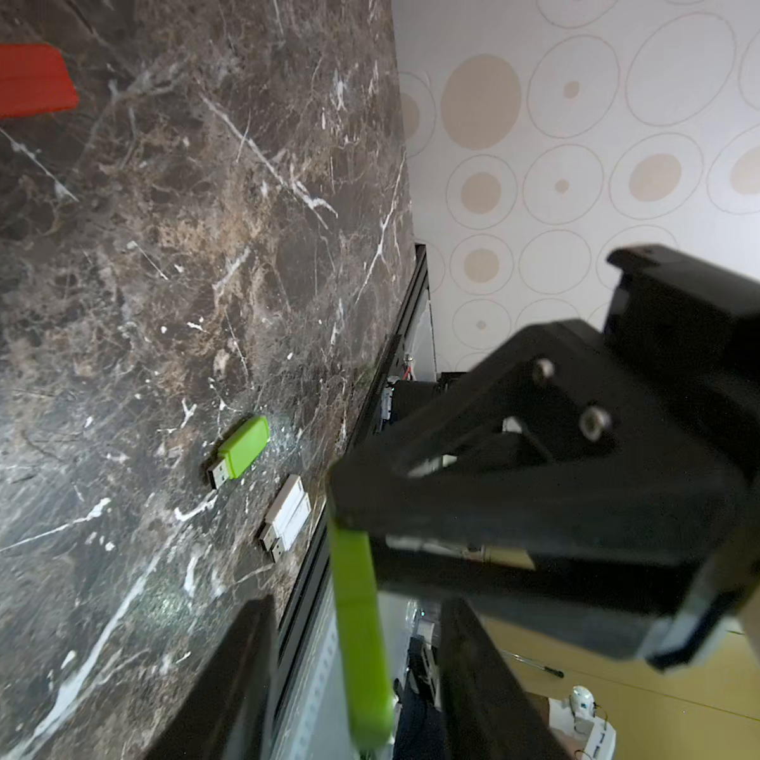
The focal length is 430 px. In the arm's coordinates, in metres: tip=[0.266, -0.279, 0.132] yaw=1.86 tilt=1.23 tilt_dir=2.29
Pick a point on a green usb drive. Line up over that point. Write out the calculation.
Green usb drive: pixel (367, 657)
Where the gripper would land: (7, 536)
Offset right in the image ≈ -0.015 m (measured parallel to the ground, though from here the point appears right of the landing spot)
Offset up in the image ≈ 0.005 m (measured parallel to the ground, though from here the point appears below the landing spot)
Image right, in the arm's axes = (cos(yaw), sin(yaw)) = (cos(1.86), sin(1.86)) = (-0.285, 0.958)
Image up, in the arm's axes = (-sin(yaw), cos(yaw)) = (-0.958, -0.285)
Move = offset right × image right + offset up × image up = -0.015 × (-0.285, 0.958) + 0.005 × (-0.958, -0.285) = (-0.001, -0.016) m
Goal = tip + move = (0.266, -0.279) + (-0.001, -0.016) = (0.265, -0.295) m
Distance to move = √((-0.001)² + (-0.016)²) = 0.016 m
Lined up before moving (within 0.02 m)? 0.016 < 0.02, so yes
